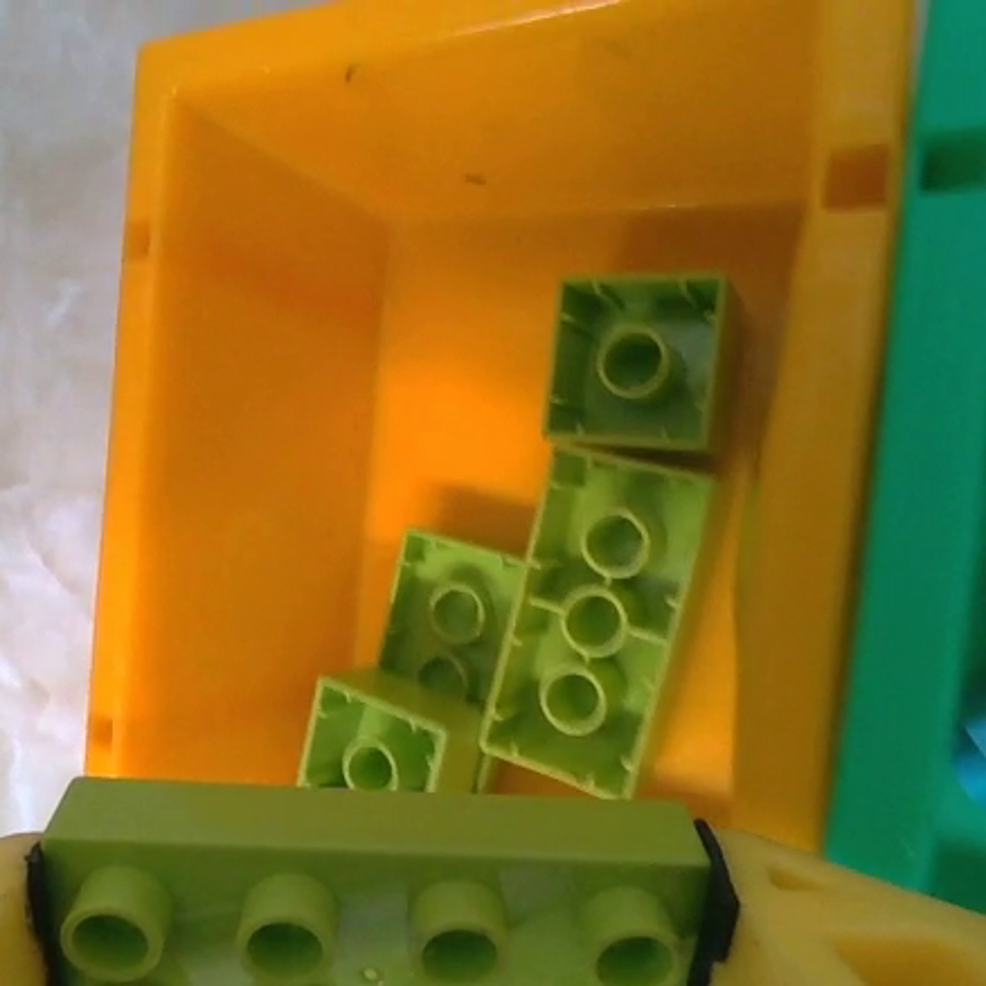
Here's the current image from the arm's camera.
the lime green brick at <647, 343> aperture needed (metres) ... 0.032
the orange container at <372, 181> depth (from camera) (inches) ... 7.2
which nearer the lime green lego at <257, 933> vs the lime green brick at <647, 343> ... lime green lego
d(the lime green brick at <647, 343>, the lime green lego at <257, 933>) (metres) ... 0.131
